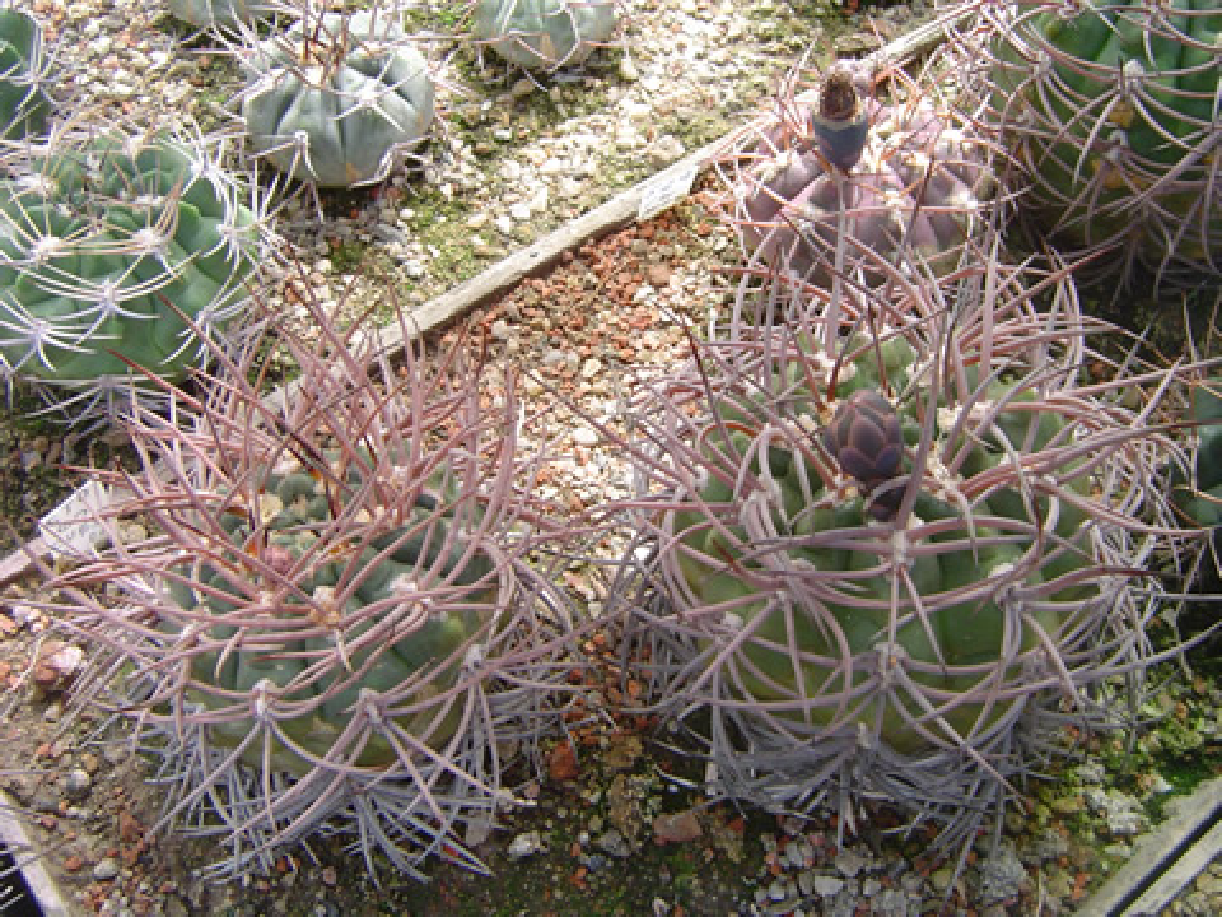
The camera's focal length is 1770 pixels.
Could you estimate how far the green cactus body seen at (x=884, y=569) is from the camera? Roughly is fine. roughly 19 inches
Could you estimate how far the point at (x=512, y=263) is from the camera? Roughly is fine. roughly 31 inches
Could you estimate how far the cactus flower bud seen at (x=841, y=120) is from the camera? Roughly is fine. roughly 25 inches
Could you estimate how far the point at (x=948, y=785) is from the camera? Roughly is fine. roughly 21 inches
